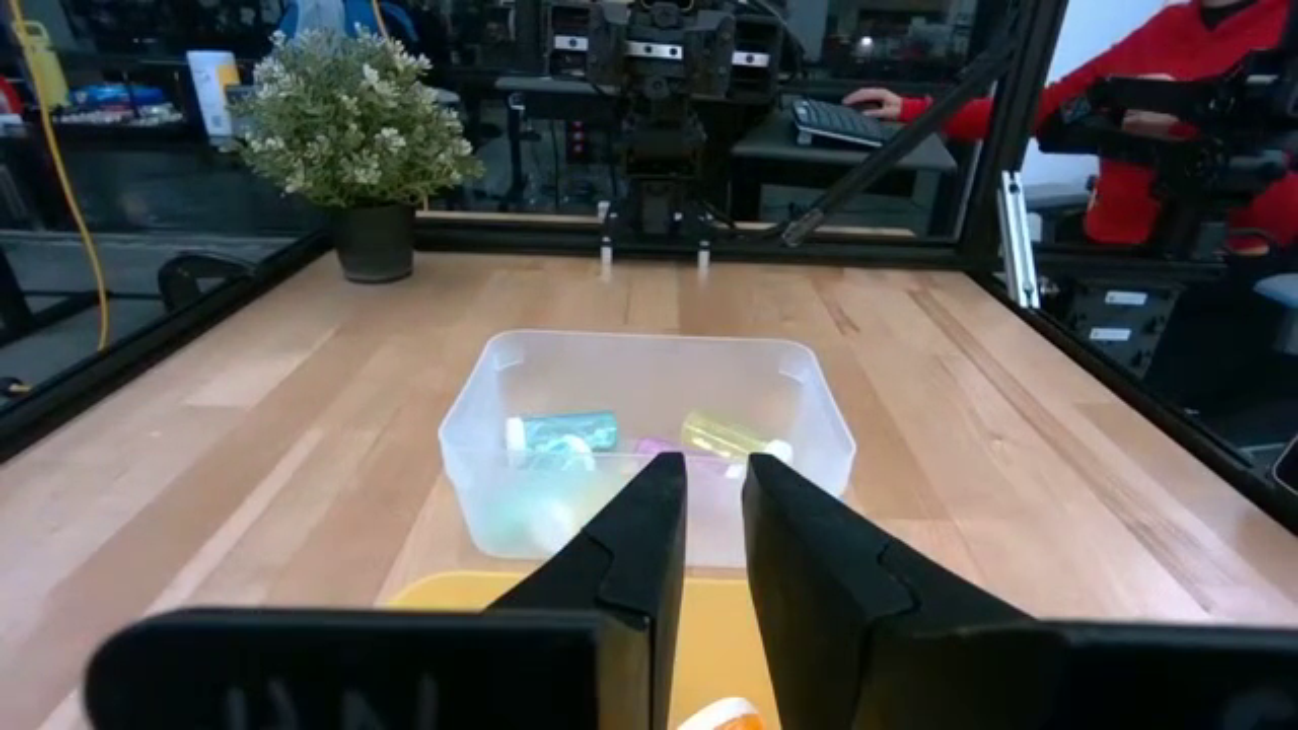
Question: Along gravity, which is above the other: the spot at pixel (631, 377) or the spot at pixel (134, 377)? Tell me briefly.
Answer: It's the spot at pixel (631, 377).

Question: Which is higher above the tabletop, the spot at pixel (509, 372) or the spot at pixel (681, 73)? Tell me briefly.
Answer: The spot at pixel (681, 73) is higher.

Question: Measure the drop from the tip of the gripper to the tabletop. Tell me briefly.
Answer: The drop is 6.4 in.

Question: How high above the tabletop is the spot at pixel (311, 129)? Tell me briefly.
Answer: It's 5.9 in up.

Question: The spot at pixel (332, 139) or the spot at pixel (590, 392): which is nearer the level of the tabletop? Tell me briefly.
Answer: It's the spot at pixel (590, 392).

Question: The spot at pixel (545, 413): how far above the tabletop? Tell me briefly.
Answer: It's 0.7 in up.

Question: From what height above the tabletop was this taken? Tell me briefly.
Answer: The camera is at 9.0 in.

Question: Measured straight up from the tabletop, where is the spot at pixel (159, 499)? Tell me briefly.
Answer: Its height is 0.0 in.

